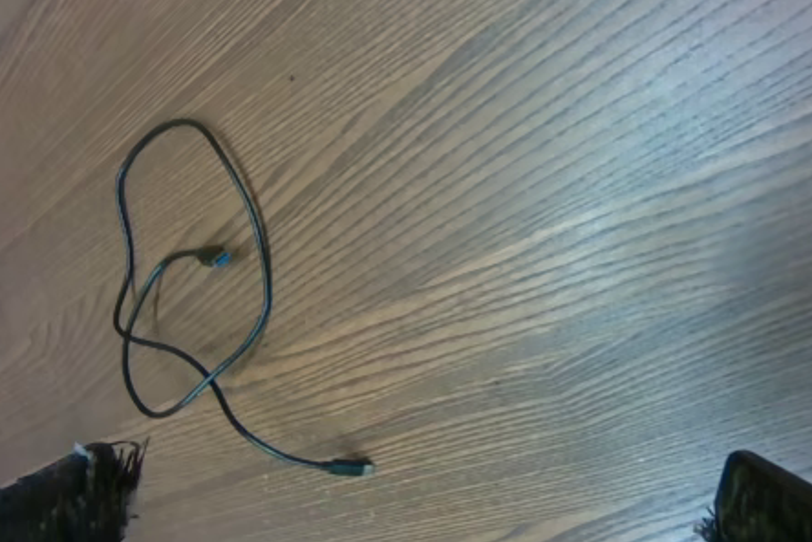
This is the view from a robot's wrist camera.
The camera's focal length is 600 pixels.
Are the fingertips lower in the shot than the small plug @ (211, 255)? Yes.
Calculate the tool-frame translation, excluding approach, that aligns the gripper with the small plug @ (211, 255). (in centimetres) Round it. Go 17 centimetres to the left and 12 centimetres down.
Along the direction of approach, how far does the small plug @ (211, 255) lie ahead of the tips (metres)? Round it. Approx. 0.35 metres.
